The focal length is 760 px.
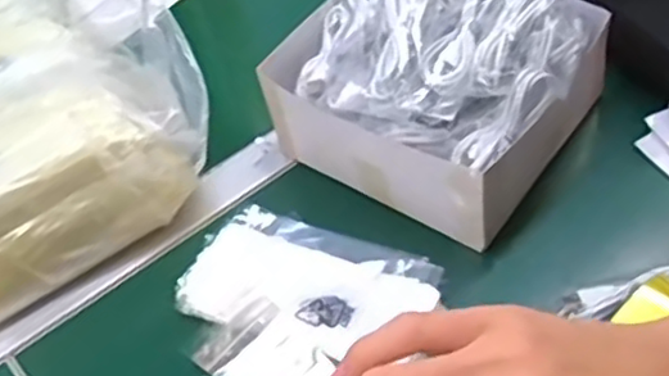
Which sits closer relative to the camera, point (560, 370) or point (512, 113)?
point (560, 370)

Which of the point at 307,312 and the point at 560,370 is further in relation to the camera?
the point at 307,312

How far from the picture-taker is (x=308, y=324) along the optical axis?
0.54 m

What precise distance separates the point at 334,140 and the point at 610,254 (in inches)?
8.81

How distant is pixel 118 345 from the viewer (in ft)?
1.85

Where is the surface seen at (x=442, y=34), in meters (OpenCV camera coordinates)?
(0.081, -0.115, 0.560)

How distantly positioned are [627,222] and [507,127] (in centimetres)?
13.2

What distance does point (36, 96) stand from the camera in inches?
22.44

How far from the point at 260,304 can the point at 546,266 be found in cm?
20.6

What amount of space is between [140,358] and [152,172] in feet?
0.42

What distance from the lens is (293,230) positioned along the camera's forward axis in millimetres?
604

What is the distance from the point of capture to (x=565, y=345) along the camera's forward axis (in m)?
0.24

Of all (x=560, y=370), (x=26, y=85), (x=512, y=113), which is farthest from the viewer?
(x=26, y=85)

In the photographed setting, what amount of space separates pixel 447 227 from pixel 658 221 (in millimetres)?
164

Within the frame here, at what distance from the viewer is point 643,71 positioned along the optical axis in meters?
0.63

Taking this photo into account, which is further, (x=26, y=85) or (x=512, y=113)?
(x=26, y=85)

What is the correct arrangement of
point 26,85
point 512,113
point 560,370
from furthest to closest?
1. point 26,85
2. point 512,113
3. point 560,370

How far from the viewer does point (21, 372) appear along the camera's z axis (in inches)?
22.39

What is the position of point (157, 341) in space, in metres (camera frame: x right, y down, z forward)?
(-0.119, 0.107, 0.558)

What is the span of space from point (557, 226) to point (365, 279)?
0.15m

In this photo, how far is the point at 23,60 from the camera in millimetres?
584

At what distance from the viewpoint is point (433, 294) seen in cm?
53.4

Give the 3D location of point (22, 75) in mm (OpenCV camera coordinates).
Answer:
(-213, -79, 577)
